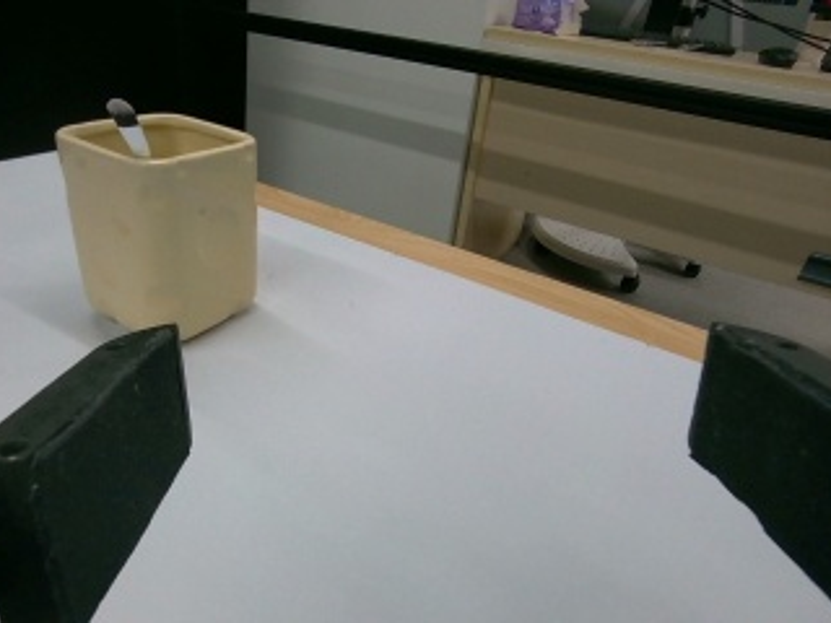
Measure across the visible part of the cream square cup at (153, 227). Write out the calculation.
True size ≈ 9.6 cm
Edges: (74, 227), (255, 227)
Apparent size = 255 − 74 = 181 px
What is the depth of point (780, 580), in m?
0.227
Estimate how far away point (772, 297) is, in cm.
191.4
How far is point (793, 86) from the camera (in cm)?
104.6
